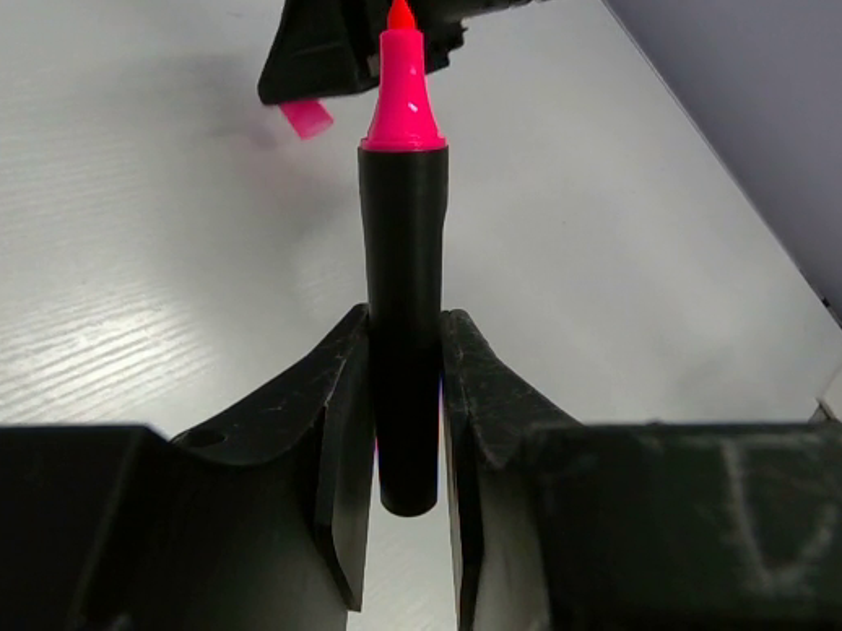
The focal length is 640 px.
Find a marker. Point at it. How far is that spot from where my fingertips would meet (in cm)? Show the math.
Where the fingertips would meet: pixel (410, 319), depth: about 14.9 cm
Marker: pixel (403, 152), depth: about 11.3 cm
Ahead = object depth - fingertip depth = 11.3 - 14.9 = -3.6 cm
Right of the fingertips: about 0.0 cm
Down from the fingertips: about -3.4 cm
Total distance = sqrt(ahead^2 + right^2 + down^2) = sqrt((-3.6)^2 + 0.0^2 + (-3.4)^2) = 5.0 cm
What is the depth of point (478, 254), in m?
0.421
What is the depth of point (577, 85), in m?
0.599
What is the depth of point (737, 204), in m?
0.654
